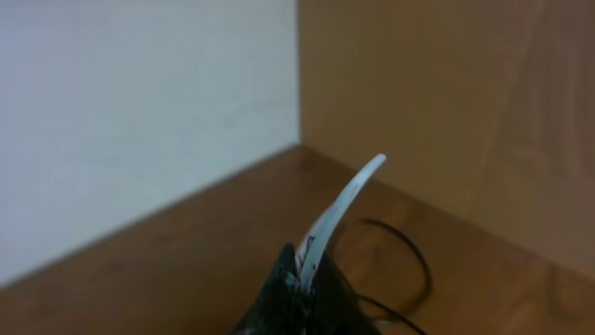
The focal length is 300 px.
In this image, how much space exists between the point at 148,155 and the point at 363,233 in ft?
1.261

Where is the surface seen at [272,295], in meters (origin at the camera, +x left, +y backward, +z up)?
(0.005, -0.064, -0.028)

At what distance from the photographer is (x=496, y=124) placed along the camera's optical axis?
426 millimetres

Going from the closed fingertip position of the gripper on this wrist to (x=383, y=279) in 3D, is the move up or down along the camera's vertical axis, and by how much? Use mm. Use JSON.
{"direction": "down", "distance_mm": 124}

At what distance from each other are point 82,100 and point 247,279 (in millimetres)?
339

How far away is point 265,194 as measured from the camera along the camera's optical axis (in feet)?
1.968

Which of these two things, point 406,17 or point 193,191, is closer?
point 406,17

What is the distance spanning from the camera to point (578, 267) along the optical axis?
41.6cm

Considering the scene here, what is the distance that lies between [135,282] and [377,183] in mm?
459

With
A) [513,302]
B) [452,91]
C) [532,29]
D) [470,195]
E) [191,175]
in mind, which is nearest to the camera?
[532,29]

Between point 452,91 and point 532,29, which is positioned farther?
point 452,91

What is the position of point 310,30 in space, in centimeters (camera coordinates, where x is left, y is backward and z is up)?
(-3.3, -61.0, 27.5)

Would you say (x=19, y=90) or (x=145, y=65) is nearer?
(x=19, y=90)

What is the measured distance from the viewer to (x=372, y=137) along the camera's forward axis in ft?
1.967

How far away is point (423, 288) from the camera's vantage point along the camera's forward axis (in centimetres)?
40.7

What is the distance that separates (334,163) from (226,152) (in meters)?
0.241

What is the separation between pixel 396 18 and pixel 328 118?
0.249 m

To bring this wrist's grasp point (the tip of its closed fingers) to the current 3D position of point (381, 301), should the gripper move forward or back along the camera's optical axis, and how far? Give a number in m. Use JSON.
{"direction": "forward", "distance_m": 0.297}

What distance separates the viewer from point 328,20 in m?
0.570

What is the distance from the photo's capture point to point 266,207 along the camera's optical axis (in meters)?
0.565

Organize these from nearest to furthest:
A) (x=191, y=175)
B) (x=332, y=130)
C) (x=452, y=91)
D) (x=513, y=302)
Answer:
1. (x=513, y=302)
2. (x=452, y=91)
3. (x=191, y=175)
4. (x=332, y=130)

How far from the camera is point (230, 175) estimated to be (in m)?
0.659

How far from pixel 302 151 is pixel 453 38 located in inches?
15.95

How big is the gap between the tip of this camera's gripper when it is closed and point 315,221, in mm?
440

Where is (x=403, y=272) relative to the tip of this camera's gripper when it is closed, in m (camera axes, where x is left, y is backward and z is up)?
(-0.157, -0.336, -0.117)

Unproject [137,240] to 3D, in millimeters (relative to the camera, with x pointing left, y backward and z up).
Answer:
(261, -497, -123)

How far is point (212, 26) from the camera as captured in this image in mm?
509
